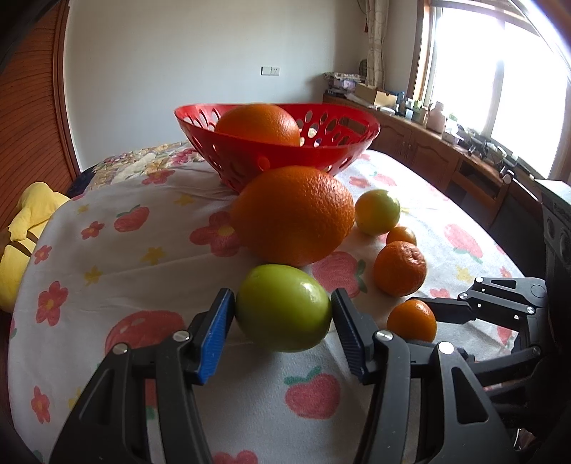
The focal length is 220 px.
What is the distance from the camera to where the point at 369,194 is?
0.205 meters

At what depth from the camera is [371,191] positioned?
207mm

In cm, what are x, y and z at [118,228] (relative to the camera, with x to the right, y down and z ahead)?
(-19.0, -1.0, 19.9)

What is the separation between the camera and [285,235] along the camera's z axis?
0.459ft

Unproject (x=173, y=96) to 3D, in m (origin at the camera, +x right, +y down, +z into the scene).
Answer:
(-0.954, -1.208, 1.429)

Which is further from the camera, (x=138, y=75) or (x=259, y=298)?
(x=138, y=75)

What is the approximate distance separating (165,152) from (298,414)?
1261 mm

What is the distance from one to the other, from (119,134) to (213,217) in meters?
2.055

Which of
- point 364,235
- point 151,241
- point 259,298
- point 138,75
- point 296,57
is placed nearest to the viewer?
point 259,298

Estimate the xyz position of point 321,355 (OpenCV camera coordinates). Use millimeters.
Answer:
(25, 79, 128)

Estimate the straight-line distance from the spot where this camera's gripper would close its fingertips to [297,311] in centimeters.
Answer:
3.1

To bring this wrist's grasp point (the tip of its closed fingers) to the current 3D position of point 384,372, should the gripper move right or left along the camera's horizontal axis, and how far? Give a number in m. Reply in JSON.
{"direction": "right", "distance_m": 0.033}

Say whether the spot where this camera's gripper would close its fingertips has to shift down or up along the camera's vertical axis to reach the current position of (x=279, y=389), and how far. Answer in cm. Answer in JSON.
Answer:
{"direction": "down", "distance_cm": 5.8}

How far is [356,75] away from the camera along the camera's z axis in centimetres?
157.6

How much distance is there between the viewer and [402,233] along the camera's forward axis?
0.615 feet

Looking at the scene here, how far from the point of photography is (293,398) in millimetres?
106

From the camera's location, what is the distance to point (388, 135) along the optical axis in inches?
53.24

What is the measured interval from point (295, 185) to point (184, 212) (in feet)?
0.487

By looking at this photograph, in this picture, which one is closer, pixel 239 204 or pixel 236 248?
pixel 239 204

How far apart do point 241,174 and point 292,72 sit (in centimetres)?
208.2

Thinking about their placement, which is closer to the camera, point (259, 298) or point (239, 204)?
point (259, 298)

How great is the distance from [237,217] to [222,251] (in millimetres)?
51

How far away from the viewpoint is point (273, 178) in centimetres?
14.4

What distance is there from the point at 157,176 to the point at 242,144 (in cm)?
20.6

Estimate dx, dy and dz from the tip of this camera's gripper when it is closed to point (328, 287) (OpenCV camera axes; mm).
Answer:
(36, 6, 40)

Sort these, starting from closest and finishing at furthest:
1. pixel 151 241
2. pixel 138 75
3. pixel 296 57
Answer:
pixel 151 241 → pixel 138 75 → pixel 296 57

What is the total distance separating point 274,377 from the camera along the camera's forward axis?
0.379 feet
